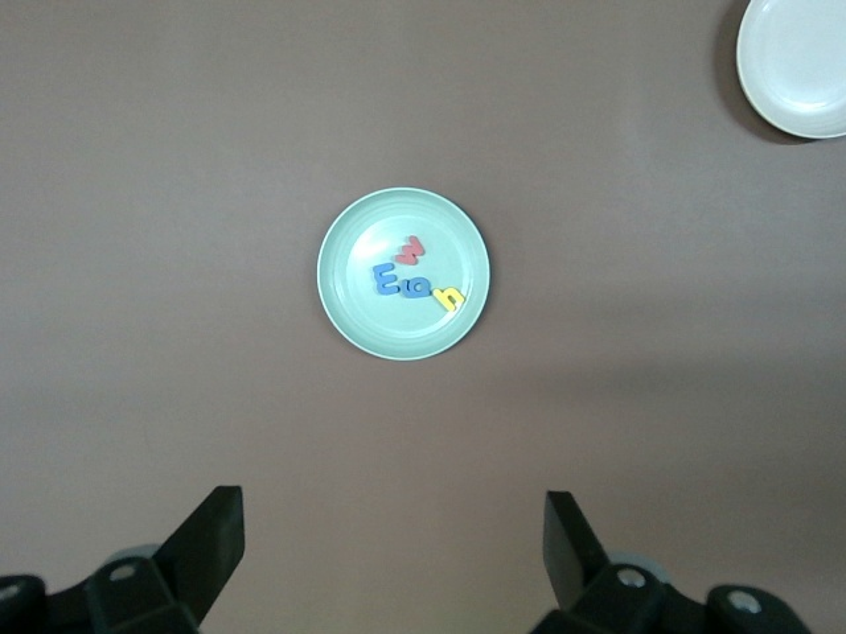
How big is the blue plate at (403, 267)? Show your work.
True span ≈ 19.9 cm
Edge pixels: (317, 274), (489, 274)
Span in pixels = 489 - 317 = 172 px
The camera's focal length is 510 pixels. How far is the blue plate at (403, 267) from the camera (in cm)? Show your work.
Distance = focal length × true span / span in pixels = 510 × 19.9 / 172 = 59.0 cm
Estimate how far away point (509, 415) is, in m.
0.64
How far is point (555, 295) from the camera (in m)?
0.62
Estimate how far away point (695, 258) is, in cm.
60.7
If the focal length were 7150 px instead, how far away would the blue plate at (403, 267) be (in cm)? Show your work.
Distance = focal length × true span / span in pixels = 7150 × 19.9 / 172 = 827.2 cm
